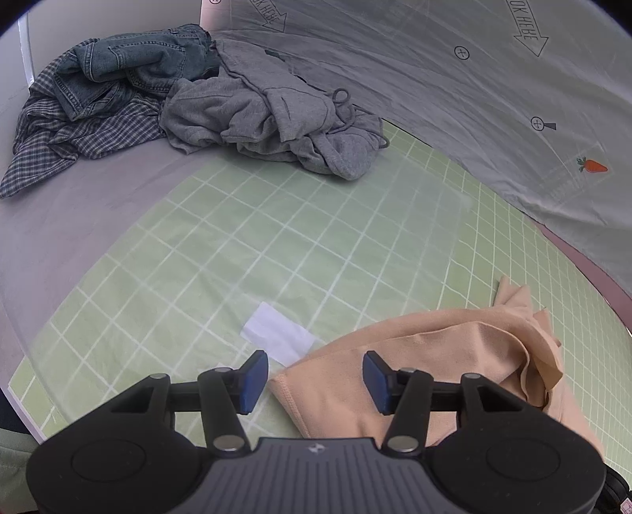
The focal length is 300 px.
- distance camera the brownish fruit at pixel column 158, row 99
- I can't find the brownish fruit in this picture.
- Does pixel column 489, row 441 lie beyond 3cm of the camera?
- Yep
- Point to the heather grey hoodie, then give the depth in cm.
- column 268, row 122, 29.7cm
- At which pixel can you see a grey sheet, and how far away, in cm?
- column 434, row 79, 41.2cm
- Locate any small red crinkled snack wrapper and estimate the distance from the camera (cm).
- I can't see the small red crinkled snack wrapper here.
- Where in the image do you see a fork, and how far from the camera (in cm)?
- I don't see a fork.
